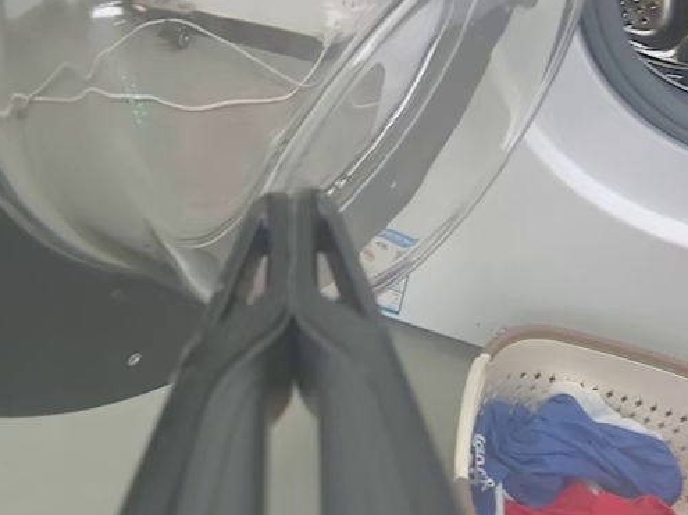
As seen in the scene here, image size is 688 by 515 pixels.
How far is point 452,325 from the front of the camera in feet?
2.457

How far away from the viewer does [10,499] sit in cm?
62.4

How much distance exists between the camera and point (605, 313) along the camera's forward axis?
0.671 m

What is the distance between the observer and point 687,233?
59.5 centimetres

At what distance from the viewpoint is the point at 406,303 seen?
758 millimetres

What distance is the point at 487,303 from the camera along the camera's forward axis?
0.713 meters

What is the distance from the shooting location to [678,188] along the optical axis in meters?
0.579

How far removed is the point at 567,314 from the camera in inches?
27.08

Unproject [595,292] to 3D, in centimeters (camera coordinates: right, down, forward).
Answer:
(23.6, 3.2, 65.8)

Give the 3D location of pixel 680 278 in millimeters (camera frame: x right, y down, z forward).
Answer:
(298, 18, 619)

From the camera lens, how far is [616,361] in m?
0.622
